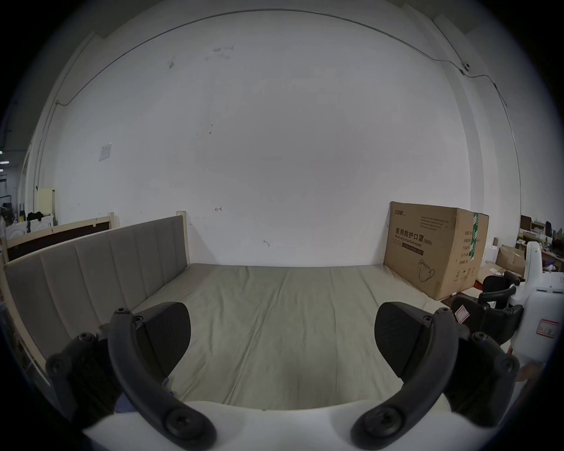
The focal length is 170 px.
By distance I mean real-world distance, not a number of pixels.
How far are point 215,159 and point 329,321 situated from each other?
3.767 feet

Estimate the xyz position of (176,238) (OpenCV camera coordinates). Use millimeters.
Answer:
(-677, 79, 938)

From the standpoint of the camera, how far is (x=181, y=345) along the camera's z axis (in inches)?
2.47

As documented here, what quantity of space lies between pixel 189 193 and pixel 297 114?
0.938 meters

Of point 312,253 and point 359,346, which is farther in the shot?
point 312,253

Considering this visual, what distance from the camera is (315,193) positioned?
42.84 inches

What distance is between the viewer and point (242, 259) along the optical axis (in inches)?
44.95

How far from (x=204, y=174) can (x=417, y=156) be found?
1.696 metres

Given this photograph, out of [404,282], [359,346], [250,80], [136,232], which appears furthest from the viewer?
[250,80]

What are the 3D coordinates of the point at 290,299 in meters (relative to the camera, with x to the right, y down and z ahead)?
(0.039, 0.345, 0.733)

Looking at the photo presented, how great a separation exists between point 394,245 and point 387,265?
18.5 centimetres

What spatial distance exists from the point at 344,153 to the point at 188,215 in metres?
1.189

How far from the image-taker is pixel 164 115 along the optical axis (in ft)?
3.078

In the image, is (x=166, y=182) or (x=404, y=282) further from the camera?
(x=166, y=182)

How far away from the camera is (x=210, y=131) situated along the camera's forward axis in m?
0.991

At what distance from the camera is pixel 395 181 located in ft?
3.541

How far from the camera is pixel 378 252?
117.2cm

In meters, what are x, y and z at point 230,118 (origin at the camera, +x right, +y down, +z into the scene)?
(-0.366, -0.756, 0.981)

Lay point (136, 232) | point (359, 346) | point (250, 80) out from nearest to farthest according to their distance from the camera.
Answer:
point (359, 346) → point (136, 232) → point (250, 80)

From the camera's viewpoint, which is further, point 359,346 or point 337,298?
point 337,298

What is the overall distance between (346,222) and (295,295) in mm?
636

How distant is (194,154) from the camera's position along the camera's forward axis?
101.2cm

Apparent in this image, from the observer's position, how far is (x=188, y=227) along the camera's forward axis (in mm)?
1092
